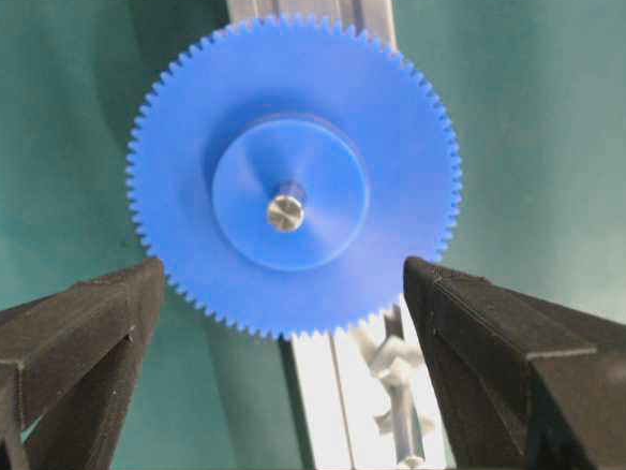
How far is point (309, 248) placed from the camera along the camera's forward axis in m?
0.245

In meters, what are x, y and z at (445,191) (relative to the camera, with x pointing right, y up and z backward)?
(0.046, 0.015, -0.240)

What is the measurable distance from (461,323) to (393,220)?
0.413ft

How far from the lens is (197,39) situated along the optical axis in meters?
0.286

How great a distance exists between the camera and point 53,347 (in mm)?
107

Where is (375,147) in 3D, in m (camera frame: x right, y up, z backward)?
(0.022, 0.030, -0.236)

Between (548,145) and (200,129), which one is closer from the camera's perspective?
(200,129)

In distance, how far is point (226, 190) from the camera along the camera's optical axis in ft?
0.780

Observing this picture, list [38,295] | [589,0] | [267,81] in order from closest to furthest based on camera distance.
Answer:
[267,81]
[589,0]
[38,295]

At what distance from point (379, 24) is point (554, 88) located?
0.081 meters

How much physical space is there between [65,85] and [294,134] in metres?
0.128

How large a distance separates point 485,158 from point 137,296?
196 mm

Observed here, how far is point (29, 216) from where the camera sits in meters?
0.321

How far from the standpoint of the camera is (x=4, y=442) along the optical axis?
0.095 meters

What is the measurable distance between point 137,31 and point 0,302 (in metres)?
0.152

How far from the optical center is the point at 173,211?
9.83 inches

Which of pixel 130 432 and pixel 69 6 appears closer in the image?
pixel 69 6

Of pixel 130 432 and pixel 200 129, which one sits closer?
pixel 200 129

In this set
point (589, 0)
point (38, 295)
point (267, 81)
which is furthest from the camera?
point (38, 295)

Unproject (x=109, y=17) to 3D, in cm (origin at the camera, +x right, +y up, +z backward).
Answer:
(-8.6, 9.2, -28.7)

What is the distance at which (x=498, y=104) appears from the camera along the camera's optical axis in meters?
0.291

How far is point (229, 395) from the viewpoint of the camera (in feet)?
1.142

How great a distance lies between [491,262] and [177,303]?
15.1 cm
